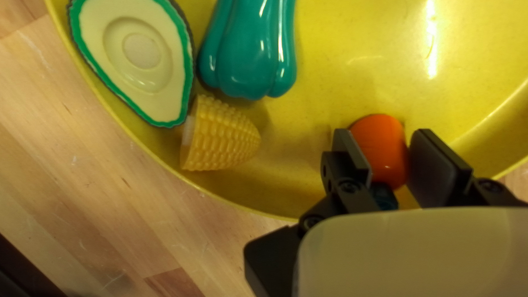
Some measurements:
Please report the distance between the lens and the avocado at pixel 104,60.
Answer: It's roughly 126 millimeters from the lens.
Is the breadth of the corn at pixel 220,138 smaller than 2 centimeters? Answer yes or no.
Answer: no
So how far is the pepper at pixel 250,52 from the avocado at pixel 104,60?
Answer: It comes to 63 millimeters.
